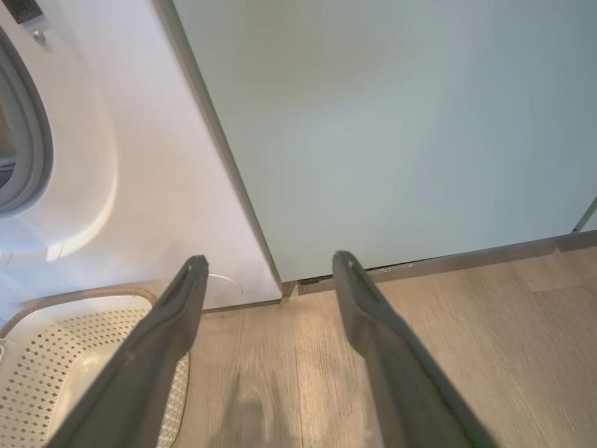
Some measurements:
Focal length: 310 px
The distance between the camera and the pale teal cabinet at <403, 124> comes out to 28 cm.
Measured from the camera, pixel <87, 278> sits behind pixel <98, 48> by 21 cm.
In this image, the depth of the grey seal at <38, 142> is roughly 27 cm.
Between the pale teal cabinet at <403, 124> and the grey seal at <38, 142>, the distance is 35 cm.
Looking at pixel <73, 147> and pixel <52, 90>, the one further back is pixel <73, 147>.
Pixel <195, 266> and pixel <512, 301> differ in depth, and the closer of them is pixel <195, 266>.
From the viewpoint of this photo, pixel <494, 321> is 46 cm away.
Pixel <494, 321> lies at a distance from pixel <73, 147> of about 59 cm.
